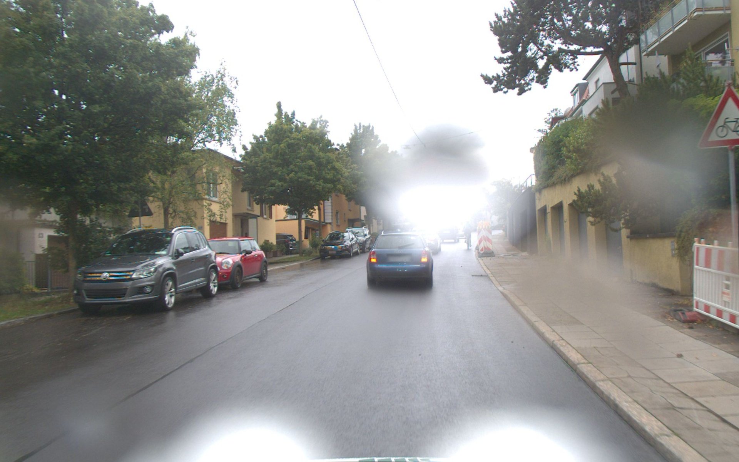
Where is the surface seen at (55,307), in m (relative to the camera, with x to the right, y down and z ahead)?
(-6.59, 1.58, 12.80)

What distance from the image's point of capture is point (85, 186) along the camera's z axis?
13.9 m

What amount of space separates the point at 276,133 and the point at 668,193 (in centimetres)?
2649

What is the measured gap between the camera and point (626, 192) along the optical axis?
1344 centimetres

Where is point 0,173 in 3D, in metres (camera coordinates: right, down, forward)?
(-7.83, -1.06, 12.96)

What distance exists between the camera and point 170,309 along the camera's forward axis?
12.5m

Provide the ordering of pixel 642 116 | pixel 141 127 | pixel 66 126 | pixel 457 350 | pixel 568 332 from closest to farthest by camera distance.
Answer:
pixel 457 350
pixel 568 332
pixel 642 116
pixel 66 126
pixel 141 127

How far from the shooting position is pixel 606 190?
1382 cm

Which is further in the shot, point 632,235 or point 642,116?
point 632,235

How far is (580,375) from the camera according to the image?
22.0 ft

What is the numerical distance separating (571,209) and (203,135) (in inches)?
673

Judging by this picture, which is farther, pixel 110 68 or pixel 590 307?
pixel 110 68

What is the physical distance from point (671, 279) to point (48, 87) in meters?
12.9

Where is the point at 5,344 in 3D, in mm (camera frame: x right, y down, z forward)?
(-5388, 1628, 9056)

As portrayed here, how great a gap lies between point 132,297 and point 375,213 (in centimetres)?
6014

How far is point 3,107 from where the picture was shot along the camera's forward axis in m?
12.3

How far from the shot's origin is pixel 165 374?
6548mm

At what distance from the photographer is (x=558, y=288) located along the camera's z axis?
1302 cm

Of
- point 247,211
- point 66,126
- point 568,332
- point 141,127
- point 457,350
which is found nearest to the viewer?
point 457,350

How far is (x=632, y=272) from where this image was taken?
573 inches

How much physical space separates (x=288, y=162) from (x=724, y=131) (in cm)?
2947

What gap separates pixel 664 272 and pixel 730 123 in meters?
5.21

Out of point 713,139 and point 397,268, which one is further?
point 397,268
